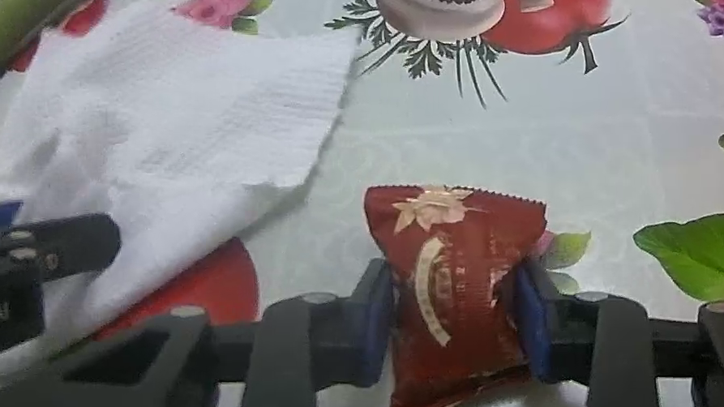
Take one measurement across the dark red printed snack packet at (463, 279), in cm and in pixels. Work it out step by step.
Real span ≈ 5.6 cm
Edges: (452, 187), (477, 394)
Apparent span = √((477 − 452)² + (394 − 187)²) = 209 px
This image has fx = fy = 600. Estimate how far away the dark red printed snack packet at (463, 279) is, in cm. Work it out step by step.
Distance = focal length × real span / apparent span = 600 × 5.6 / 209 = 16.1 cm
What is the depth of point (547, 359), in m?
0.103
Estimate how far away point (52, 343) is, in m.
0.164
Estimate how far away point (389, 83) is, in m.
0.233
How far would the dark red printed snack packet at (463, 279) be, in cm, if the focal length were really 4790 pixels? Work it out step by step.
Distance = focal length × real span / apparent span = 4790 × 5.6 / 209 = 128.3 cm
